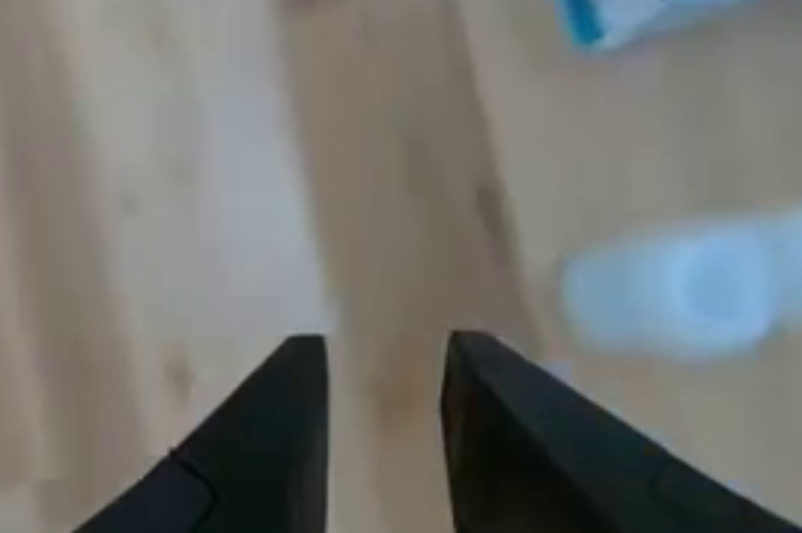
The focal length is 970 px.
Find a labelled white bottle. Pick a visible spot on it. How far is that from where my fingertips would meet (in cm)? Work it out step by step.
Where the fingertips would meet: at (396, 380), depth ~ 10.9 cm
Labelled white bottle: at (666, 293), depth ~ 24.6 cm
Ahead = object depth - fingertip depth = 24.6 - 10.9 = 13.7 cm
Right of the fingertips ~ 8.2 cm
Down from the fingertips ~ 0.1 cm
Total distance = sqrt(ahead**2 + right**2 + down**2) = sqrt(13.7**2 + 8.2**2 + 0.1**2) = 16.0 cm
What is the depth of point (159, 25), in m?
0.428
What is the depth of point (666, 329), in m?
0.250
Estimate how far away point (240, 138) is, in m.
0.428
